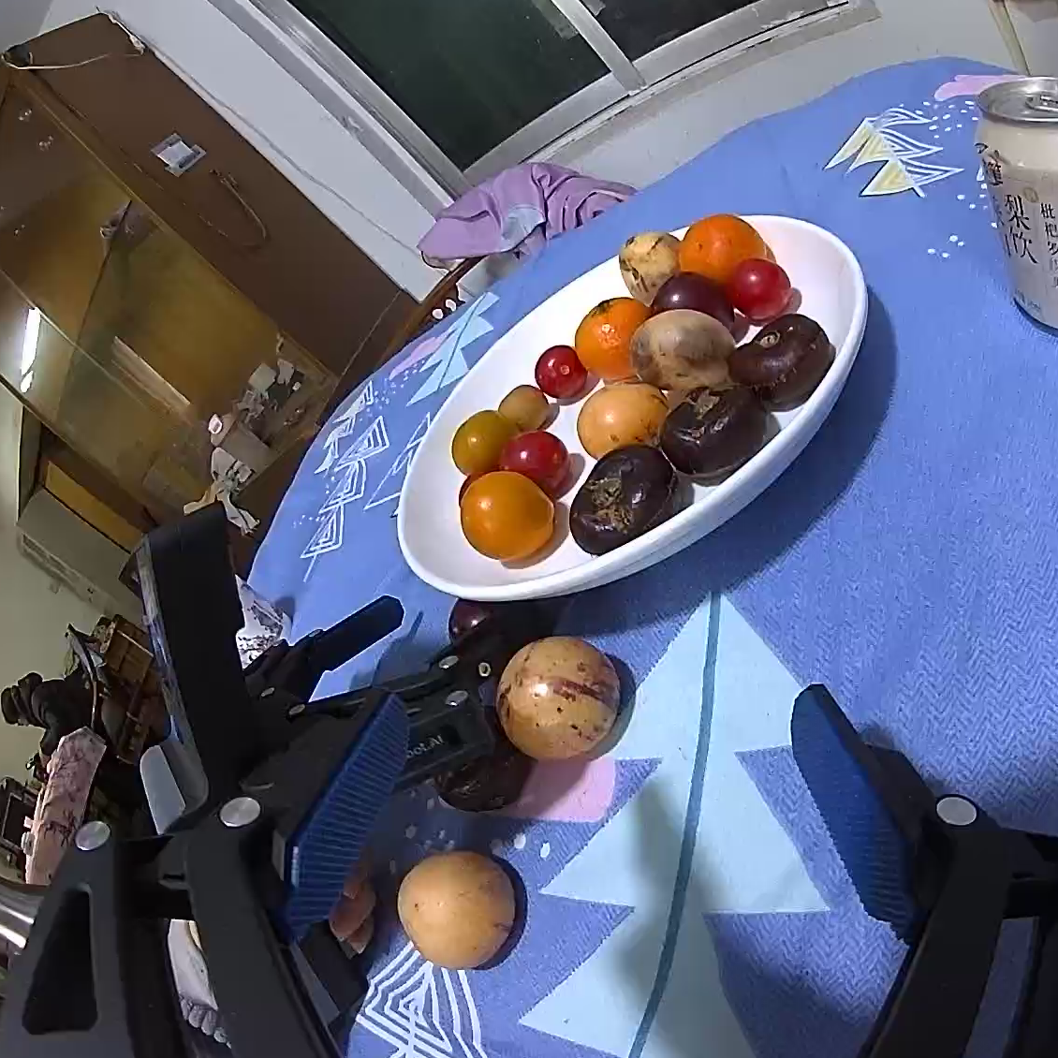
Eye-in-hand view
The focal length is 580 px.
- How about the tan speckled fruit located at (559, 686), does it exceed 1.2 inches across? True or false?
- true
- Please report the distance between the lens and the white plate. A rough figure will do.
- about 9 inches
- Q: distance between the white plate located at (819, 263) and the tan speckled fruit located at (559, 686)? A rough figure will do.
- about 8 inches
